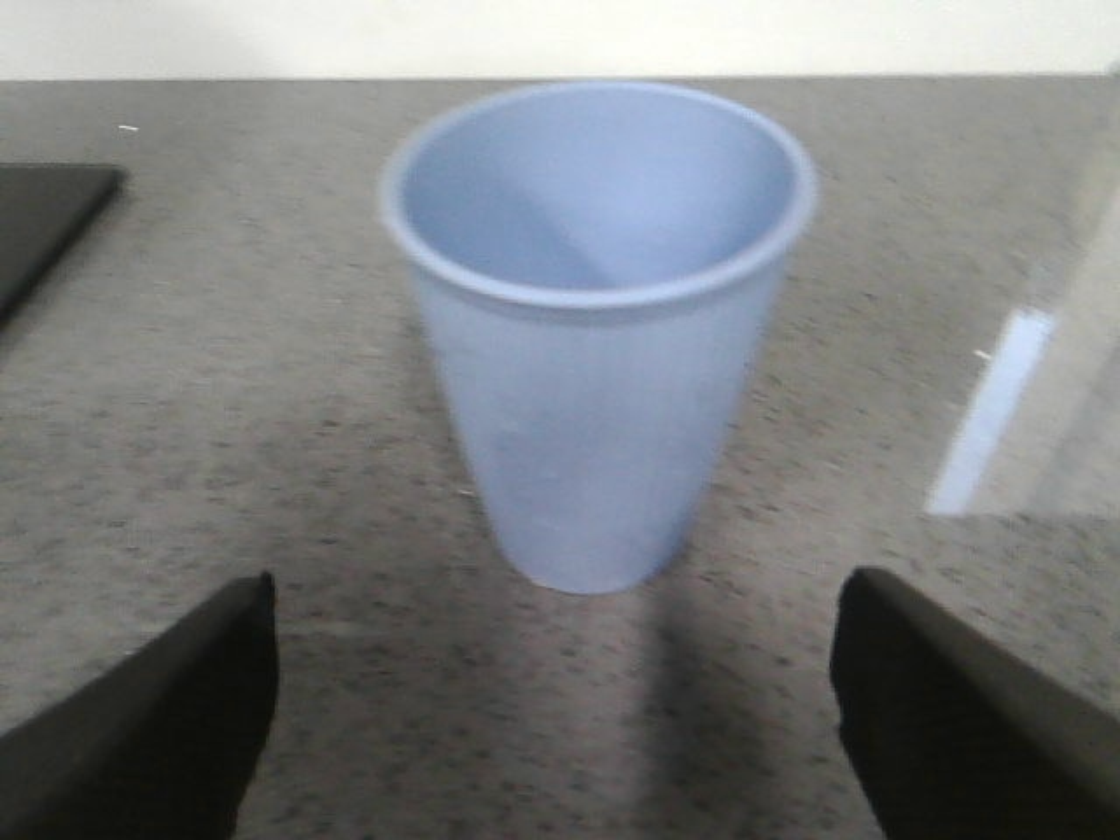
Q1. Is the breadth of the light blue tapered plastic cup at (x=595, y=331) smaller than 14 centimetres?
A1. Yes

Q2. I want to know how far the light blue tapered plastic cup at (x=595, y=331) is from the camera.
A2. Approximately 0.143 metres.

